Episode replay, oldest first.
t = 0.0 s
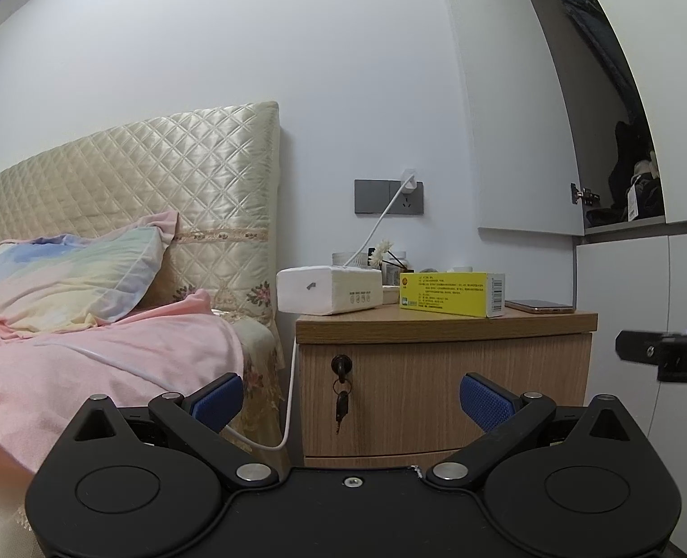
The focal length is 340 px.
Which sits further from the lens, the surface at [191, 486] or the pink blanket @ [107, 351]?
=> Looking at the pink blanket @ [107, 351] and the surface at [191, 486], the one further back is the pink blanket @ [107, 351].
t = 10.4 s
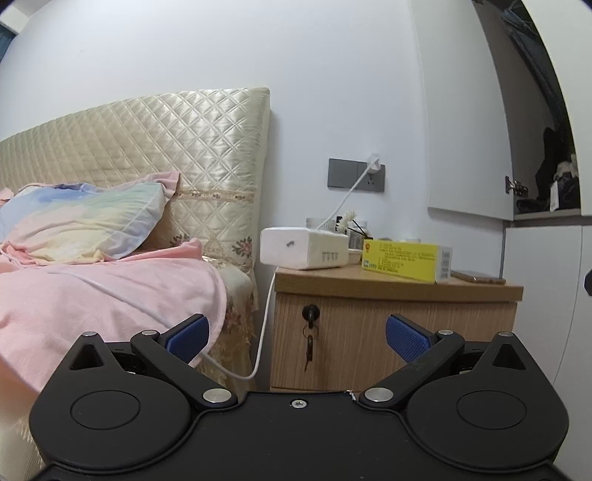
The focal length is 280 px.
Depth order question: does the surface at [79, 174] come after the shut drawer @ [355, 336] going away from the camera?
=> yes
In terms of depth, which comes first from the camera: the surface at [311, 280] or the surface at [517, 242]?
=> Of the surface at [311, 280] and the surface at [517, 242], the shallower in depth is the surface at [311, 280].
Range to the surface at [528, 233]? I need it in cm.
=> Relative to the camera, the surface at [528, 233] sits at a depth of 64.5 cm.
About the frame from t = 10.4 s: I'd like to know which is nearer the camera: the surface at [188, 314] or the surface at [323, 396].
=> Between the surface at [188, 314] and the surface at [323, 396], the lens is nearest to the surface at [323, 396].
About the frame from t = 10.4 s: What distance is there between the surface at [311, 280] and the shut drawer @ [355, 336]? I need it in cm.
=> The 3D distance between the surface at [311, 280] and the shut drawer @ [355, 336] comes to 9.9 cm.
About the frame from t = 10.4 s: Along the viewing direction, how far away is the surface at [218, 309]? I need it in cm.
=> The distance from the camera to the surface at [218, 309] is 37.0 cm.
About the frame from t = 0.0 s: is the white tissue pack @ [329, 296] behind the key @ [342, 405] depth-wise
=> yes
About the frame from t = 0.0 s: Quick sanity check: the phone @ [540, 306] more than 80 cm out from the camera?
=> no
